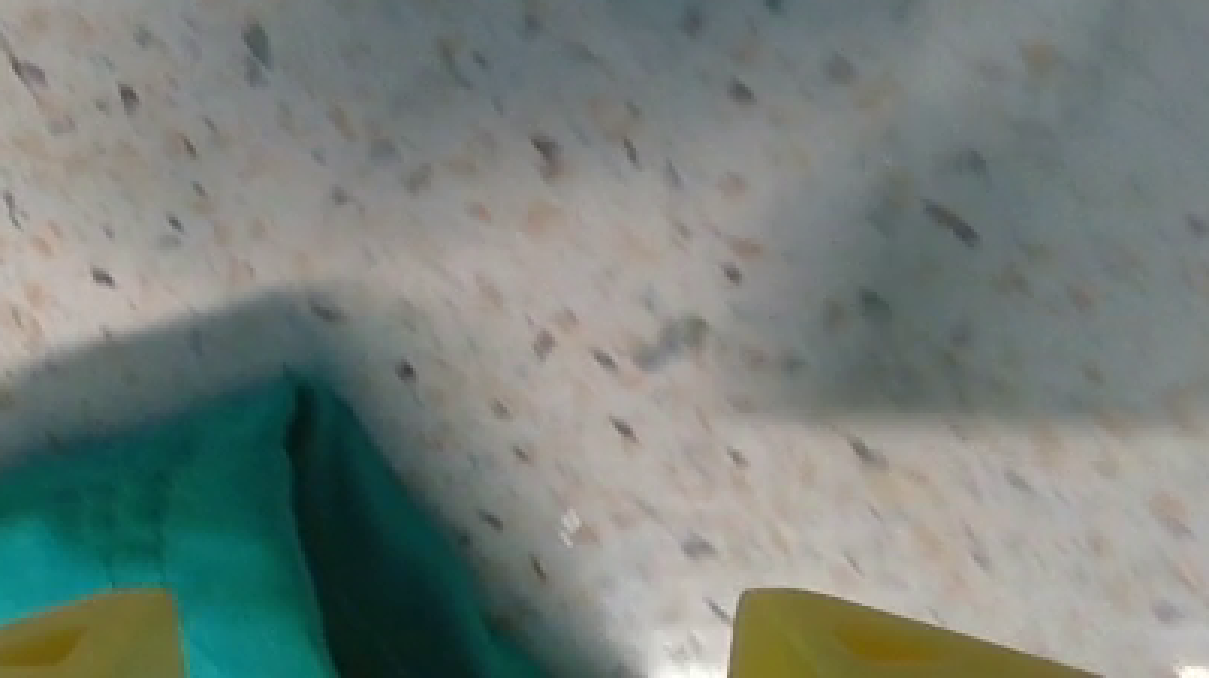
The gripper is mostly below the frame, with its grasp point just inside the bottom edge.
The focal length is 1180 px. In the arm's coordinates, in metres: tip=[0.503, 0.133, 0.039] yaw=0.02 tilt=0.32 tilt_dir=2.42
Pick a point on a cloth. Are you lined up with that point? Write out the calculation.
Cloth: at (348, 664)
Where the gripper would land: (511, 496)
Error right in the picture ≈ -0.016 m
Error up in the picture ≈ -0.019 m
Picture right, in the arm's axes = (cos(yaw), sin(yaw)) = (cos(0.02), sin(0.02)) = (1.000, 0.020)
Picture up, in the arm's axes = (-sin(yaw), cos(yaw)) = (-0.020, 1.000)
Move = error right * picture right + error up * picture up = -0.016 * (1.000, 0.020) + (-0.019) * (-0.020, 1.000) = (-0.016, -0.019) m
New position = tip + move = (0.503, 0.133) + (-0.016, -0.019) = (0.487, 0.114) m
Length of the move = sqrt((-0.016)^2 + (-0.019)^2) = 0.025 m
Lined up (within 0.02 m)? 0.025 >= 0.02, so no
